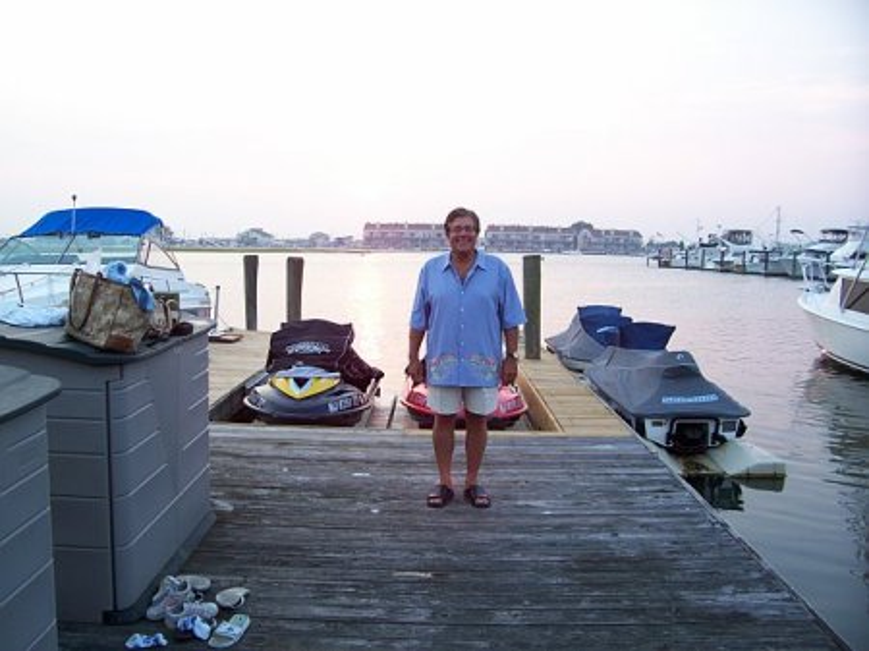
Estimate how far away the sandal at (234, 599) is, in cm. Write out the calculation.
Endpoints: (214, 598), (249, 594)
True size ≈ 15.2 cm
Size in the image = √((249 - 214)² + (598 - 594)²) = 35 px
Focal length ≈ 750 px
Distance from the camera = focal length · true size / size in the image = 750 · 15.2 / 35 = 325.7 cm
